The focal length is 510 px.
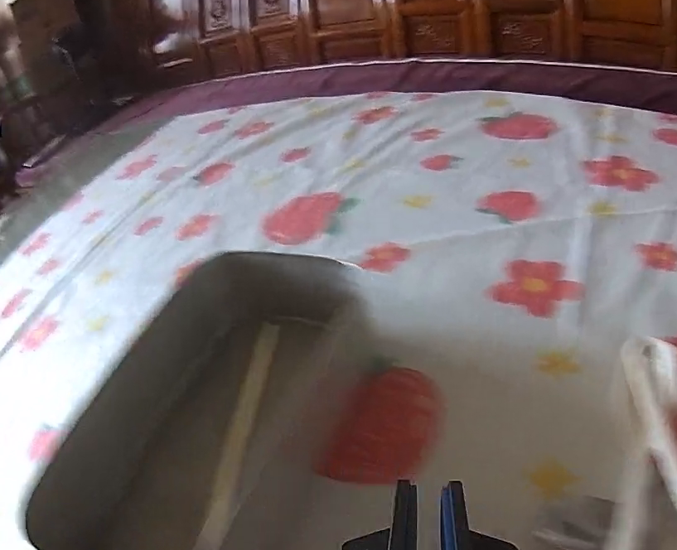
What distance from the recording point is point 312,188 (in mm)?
482

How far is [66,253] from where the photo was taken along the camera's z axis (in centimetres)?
54.3

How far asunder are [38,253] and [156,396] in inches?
16.31

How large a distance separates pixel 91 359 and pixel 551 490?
339mm

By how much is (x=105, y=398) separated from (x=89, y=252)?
0.318 m

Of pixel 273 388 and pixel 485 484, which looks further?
pixel 273 388

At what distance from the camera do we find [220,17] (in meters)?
1.481

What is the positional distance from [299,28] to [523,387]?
1.381 metres

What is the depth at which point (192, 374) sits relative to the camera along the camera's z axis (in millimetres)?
318

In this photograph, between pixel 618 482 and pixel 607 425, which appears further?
pixel 607 425

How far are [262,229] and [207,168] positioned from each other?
0.201m

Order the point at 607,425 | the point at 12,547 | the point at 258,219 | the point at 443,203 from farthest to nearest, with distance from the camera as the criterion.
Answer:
the point at 258,219
the point at 443,203
the point at 12,547
the point at 607,425

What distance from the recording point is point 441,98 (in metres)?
0.608

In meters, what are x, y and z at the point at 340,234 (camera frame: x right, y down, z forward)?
(0.002, -0.032, 0.404)

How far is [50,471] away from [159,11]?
71.26 inches

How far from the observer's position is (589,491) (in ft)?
0.637

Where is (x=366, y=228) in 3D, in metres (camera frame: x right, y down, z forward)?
(0.022, -0.037, 0.403)

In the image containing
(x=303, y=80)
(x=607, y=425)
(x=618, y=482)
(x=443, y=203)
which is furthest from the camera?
(x=303, y=80)

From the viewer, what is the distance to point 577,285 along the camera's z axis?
299 millimetres

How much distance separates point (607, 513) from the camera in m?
0.182

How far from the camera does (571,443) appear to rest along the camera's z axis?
0.709ft

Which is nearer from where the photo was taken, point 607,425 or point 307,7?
point 607,425

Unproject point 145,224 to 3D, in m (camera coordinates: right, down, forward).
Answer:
(-0.210, -0.061, 0.529)
